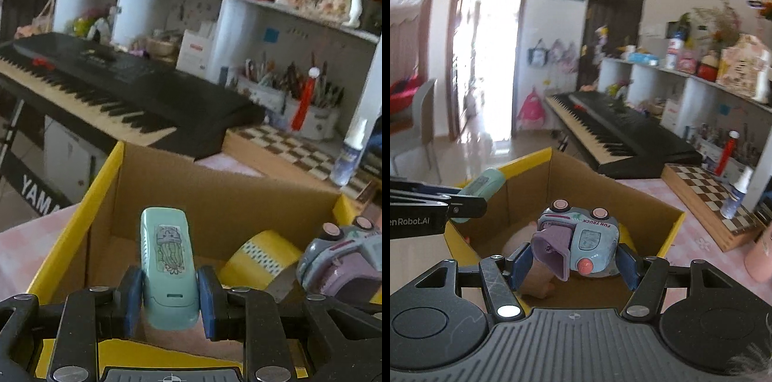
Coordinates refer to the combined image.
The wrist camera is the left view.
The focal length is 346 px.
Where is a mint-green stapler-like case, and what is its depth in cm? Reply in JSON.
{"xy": [169, 265], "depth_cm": 13.9}
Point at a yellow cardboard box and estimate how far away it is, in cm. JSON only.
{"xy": [61, 265], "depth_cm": 19.5}
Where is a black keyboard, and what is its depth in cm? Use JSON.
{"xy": [116, 88], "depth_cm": 76.7}
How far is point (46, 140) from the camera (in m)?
1.480
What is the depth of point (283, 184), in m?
0.330
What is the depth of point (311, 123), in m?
0.781
